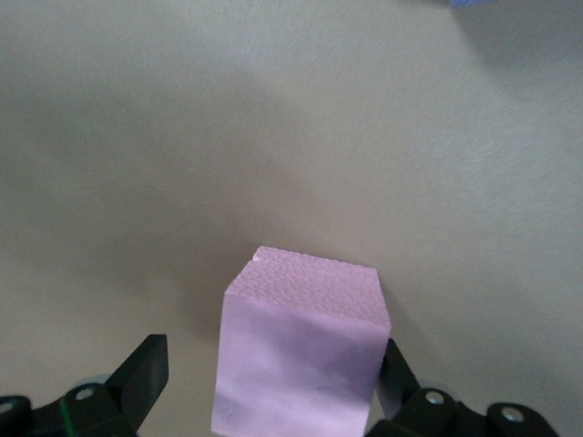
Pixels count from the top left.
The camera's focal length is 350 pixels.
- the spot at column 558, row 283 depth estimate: 16.6 cm
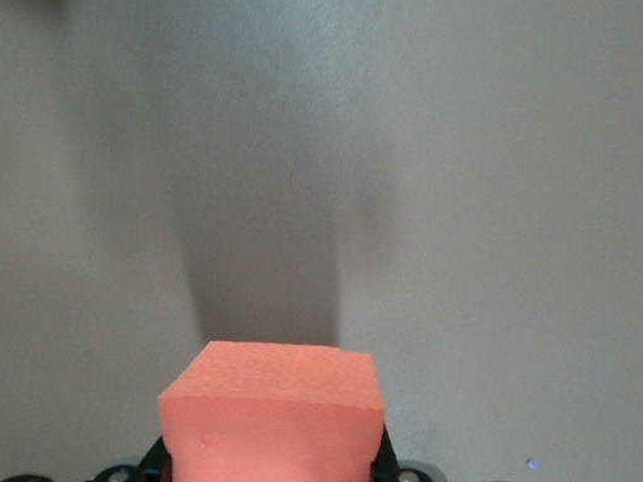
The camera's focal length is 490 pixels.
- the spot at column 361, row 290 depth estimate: 23.0 cm
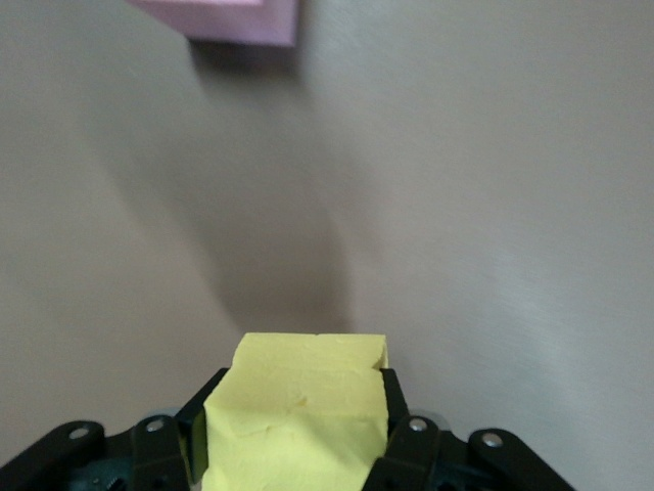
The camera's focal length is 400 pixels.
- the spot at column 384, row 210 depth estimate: 21.6 cm
